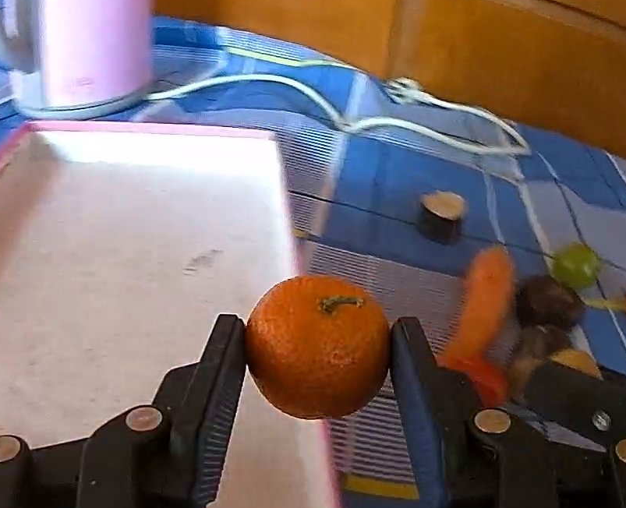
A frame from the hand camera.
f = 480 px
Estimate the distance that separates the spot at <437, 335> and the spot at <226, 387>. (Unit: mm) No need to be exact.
172
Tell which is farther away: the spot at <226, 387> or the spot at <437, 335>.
spot at <437, 335>
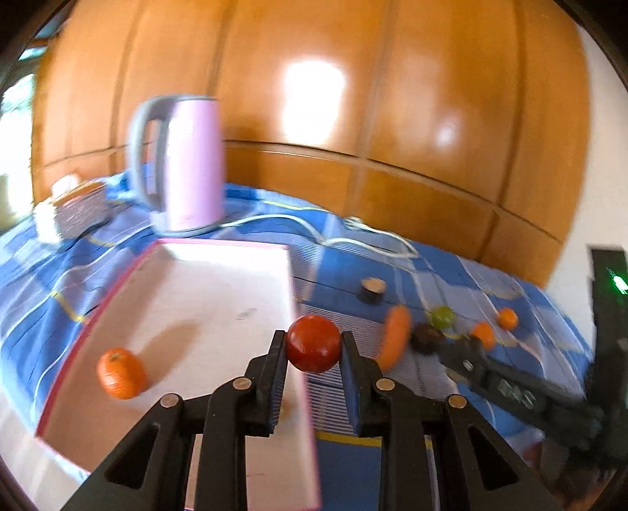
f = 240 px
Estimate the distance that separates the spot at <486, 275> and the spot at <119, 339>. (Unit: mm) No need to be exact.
684
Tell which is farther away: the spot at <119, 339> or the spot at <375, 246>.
spot at <375, 246>
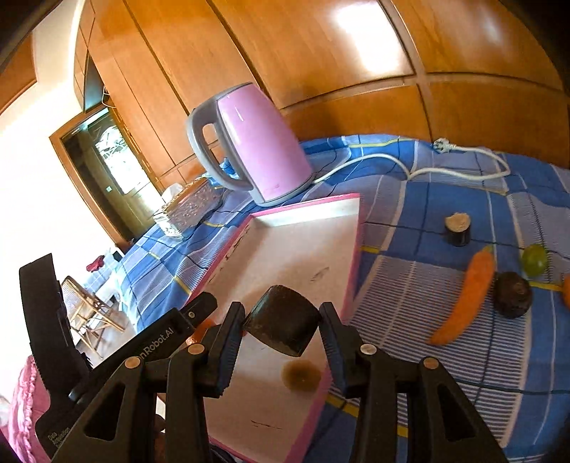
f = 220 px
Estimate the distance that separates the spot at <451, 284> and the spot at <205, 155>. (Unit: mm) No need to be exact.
387
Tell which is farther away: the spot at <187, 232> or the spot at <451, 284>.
spot at <187, 232>
